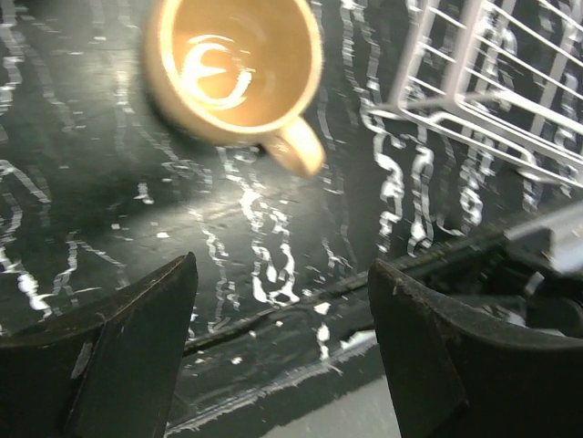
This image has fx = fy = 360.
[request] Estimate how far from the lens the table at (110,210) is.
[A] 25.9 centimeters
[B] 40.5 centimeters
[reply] [A]
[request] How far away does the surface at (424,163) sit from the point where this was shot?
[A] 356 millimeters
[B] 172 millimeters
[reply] [A]
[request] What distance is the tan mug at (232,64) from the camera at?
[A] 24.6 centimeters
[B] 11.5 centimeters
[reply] [A]
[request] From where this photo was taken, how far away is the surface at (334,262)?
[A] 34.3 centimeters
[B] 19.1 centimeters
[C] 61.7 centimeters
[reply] [A]
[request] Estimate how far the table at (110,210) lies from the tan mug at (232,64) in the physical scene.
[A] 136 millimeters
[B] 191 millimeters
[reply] [A]
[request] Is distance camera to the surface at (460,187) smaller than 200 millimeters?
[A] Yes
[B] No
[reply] [B]
